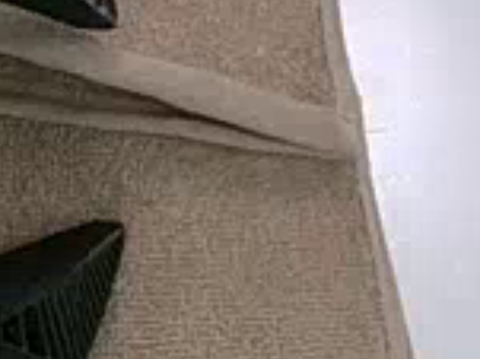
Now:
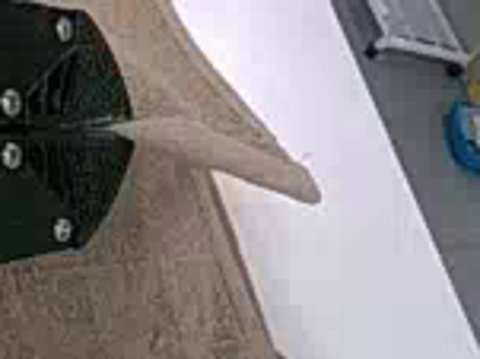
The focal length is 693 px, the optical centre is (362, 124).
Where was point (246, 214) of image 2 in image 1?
out of view
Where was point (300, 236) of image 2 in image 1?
out of view
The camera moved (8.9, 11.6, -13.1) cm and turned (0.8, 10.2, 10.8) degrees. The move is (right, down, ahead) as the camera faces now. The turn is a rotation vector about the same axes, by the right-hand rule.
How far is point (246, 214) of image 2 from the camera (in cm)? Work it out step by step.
Same point in image 1: out of view, so can't triangulate
Depth by eye ≈ 35.0 cm
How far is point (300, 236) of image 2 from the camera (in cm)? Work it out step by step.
Same point in image 1: out of view, so can't triangulate
Depth by eye ≈ 36.3 cm
